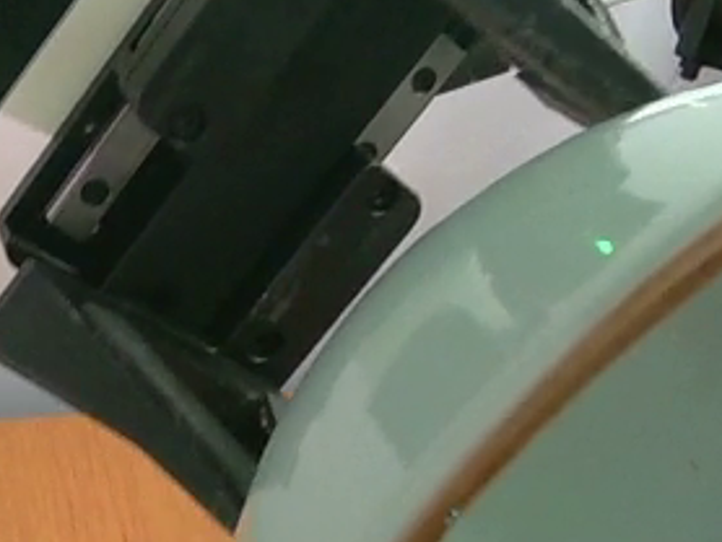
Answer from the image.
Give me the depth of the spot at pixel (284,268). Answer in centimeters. 20.8 cm.
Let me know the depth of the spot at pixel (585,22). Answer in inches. 5.9 in.
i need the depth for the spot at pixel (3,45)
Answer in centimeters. 16.4 cm.
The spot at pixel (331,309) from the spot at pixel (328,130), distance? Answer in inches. 1.5 in.
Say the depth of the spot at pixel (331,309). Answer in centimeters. 21.6 cm.
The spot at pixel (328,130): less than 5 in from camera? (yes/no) No.
